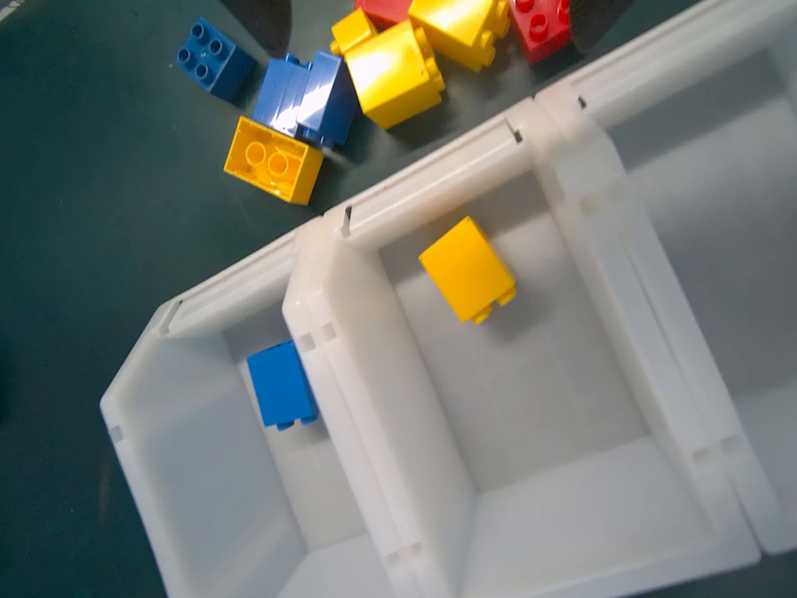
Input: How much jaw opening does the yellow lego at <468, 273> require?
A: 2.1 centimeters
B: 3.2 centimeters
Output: B: 3.2 centimeters
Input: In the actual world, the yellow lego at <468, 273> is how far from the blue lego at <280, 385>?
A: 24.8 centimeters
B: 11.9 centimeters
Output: B: 11.9 centimeters
